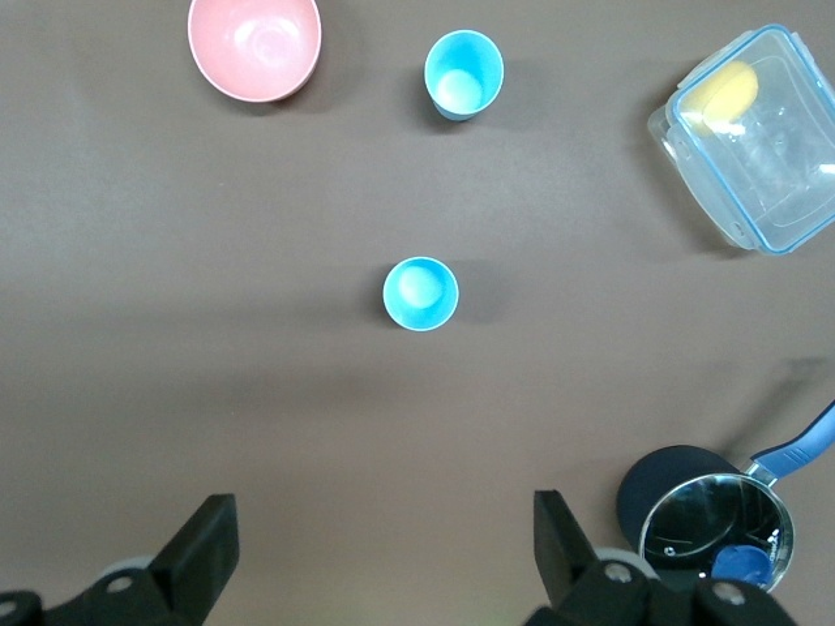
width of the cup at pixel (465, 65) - 8.1 cm
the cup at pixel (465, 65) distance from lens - 54.1 cm
